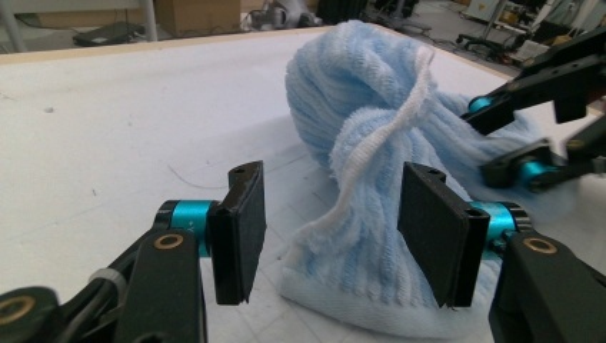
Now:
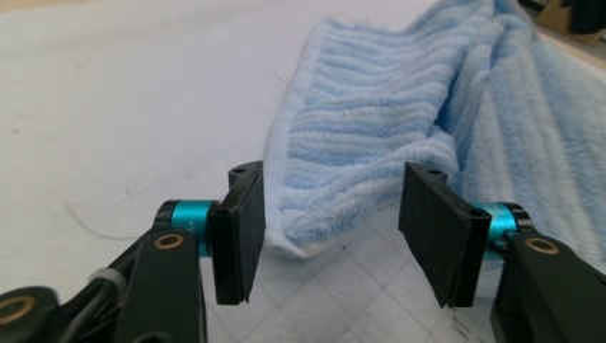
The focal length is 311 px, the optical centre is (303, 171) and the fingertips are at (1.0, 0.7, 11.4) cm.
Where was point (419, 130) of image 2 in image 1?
[414, 134]
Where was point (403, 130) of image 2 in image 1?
[404, 133]
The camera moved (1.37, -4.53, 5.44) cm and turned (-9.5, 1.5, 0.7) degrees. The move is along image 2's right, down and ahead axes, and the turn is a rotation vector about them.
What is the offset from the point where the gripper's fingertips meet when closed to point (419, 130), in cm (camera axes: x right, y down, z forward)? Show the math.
Match in image 1: (414, 134)
Lens distortion: small
Without the rotation = (414, 134) rotated by (9.5, -1.5, -0.7) degrees = (408, 79)
Parallax in y = 79 - 130 = -51 px
Pixels from centre = 79 - 171 = -92 px
Depth = (focal length · move down - pixels from centre · move ahead) / parallax = (311 · (-4.53) - (-92) · 5.44) / (-51) = (-1408.83 - (-500.48)) / (-51) = -908.35 / (-51) = 17.8 cm
Right of the camera = (x - centre x) · depth / focal length = (419 - 303) · 17.8 / 311 = 6.6 cm
Down from the camera = (y - centre y) · depth / focal length = (130 - 171) · 17.8 / 311 = -2.3 cm
Offset = (right, down, depth) - fingertips = (6.6, -2.3, 17.8) - (1.0, 0.7, 11.4) = (5.6, -3.0, 6.4) cm
Between the fingers? no
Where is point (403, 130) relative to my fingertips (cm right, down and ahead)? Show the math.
Match in image 1: (404, 133)
Lens distortion: small
Without the rotation = (404, 133) rotated by (9.5, -1.5, -0.7) degrees = (398, 78)
Parallax in y = 78 - 130 = -52 px
Pixels from centre = 78 - 171 = -93 px
Depth = (focal length · move down - pixels from centre · move ahead) / parallax = (311 · (-4.53) - (-93) · 5.44) / (-52) = (-1408.83 - (-505.92)) / (-52) = -902.91 / (-52) = 17.4 cm
Right of the camera = (x - centre x) · depth / focal length = (403 - 303) · 17.4 / 311 = 5.6 cm
Down from the camera = (y - centre y) · depth / focal length = (130 - 171) · 17.4 / 311 = -2.3 cm
Offset = (right, down, depth) - fingertips = (5.6, -2.3, 17.4) - (1.0, 0.7, 11.4) = (4.6, -3.0, 6.0) cm
Between the fingers? no
